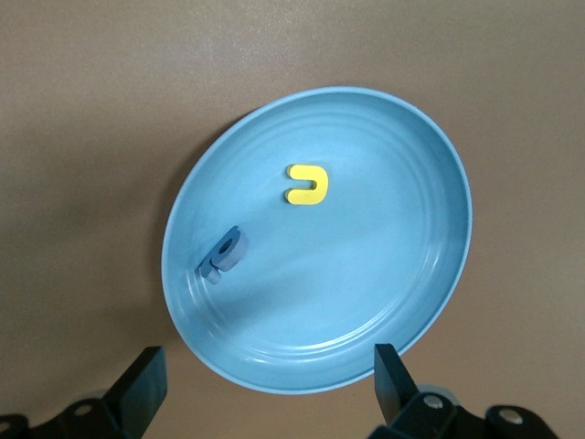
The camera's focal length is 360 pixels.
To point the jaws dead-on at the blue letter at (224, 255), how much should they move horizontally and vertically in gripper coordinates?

left by 1.1 in, then up by 1.5 in

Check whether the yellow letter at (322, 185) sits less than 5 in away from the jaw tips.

yes

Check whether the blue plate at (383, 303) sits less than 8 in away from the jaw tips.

yes

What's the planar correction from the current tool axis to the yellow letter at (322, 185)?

right by 1.1 in, then up by 3.0 in

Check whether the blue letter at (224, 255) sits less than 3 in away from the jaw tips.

yes

